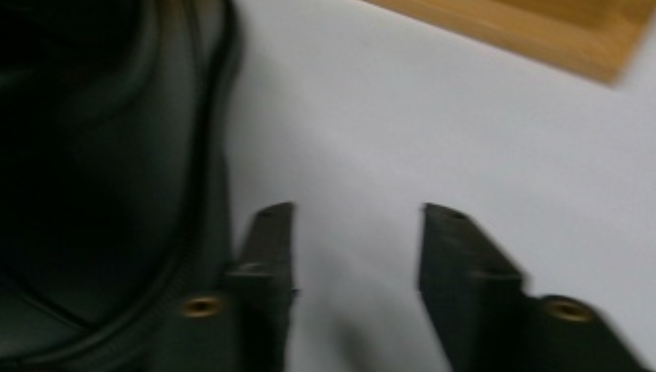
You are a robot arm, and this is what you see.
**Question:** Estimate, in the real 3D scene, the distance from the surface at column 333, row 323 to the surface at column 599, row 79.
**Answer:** Roughly 156 millimeters in a straight line.

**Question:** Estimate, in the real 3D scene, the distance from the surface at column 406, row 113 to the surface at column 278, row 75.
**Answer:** Roughly 65 millimeters in a straight line.

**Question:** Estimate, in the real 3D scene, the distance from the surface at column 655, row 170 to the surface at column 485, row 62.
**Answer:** Roughly 81 millimeters in a straight line.

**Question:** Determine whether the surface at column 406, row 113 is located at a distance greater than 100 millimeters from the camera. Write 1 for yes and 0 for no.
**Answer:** 1

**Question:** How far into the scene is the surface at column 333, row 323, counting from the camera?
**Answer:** About 143 millimeters.

